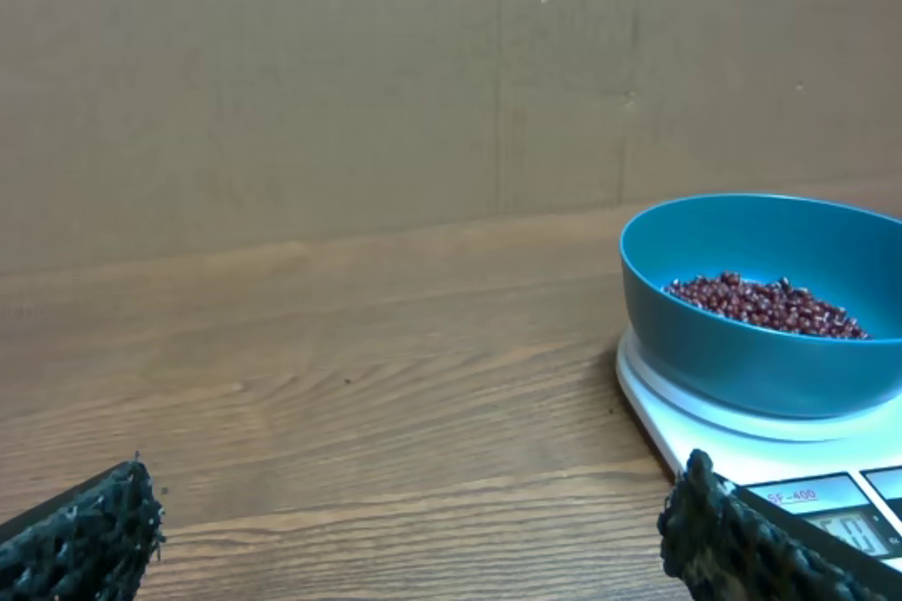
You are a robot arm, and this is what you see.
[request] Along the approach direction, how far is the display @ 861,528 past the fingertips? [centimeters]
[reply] 10.1 cm.
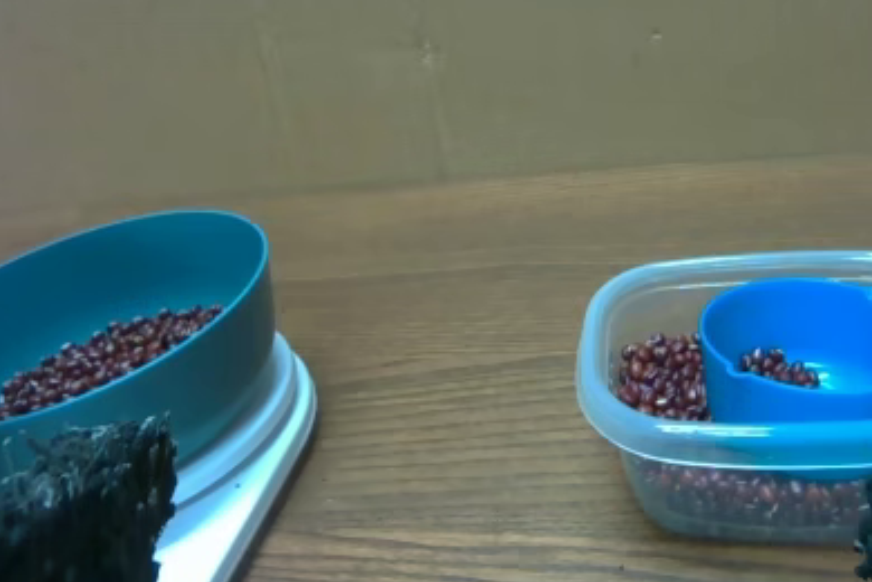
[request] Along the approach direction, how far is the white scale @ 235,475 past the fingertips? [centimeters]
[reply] 16.9 cm.
